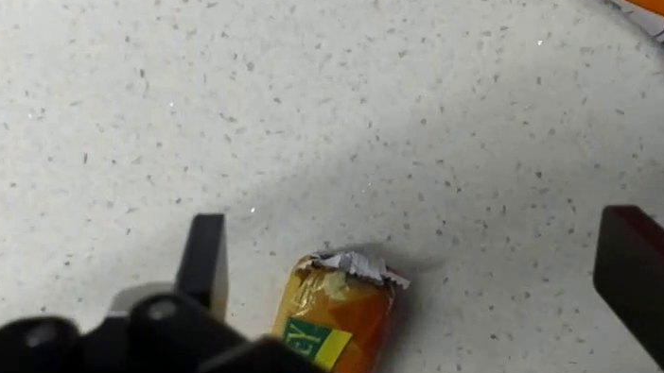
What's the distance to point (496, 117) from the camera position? Around 278 mm.
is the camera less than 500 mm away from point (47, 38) Yes.
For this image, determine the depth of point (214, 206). Around 273 mm.
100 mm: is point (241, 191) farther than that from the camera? Yes.
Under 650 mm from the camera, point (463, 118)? Yes.
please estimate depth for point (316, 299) Around 259 mm.
